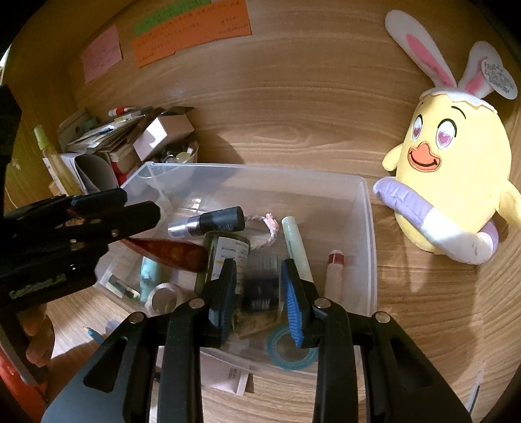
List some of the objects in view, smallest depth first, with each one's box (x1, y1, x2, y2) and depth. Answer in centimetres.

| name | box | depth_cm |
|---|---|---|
| teal tape roll | [266, 326, 318, 371] | 13.5 |
| white tube with red cap | [324, 250, 344, 303] | 15.9 |
| clear plastic bin | [96, 163, 376, 372] | 19.7 |
| black and silver tube | [168, 206, 245, 239] | 20.1 |
| small white box | [133, 115, 194, 161] | 23.6 |

